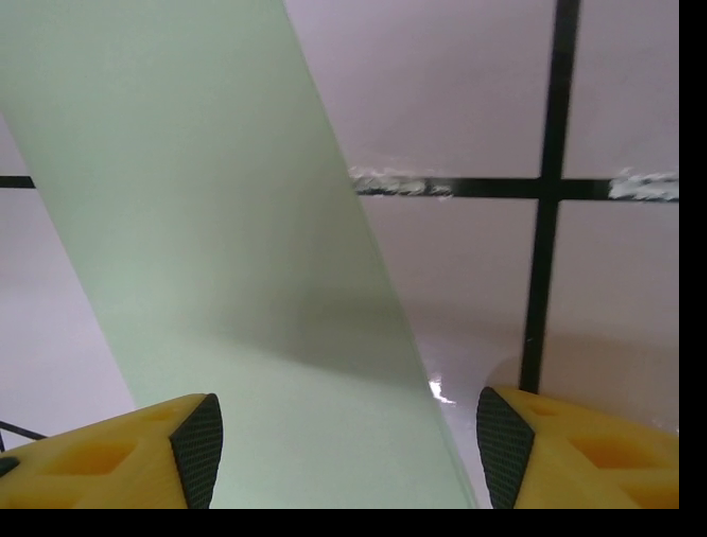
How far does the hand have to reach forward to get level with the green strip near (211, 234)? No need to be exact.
around 3 cm
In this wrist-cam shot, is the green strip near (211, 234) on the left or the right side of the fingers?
left
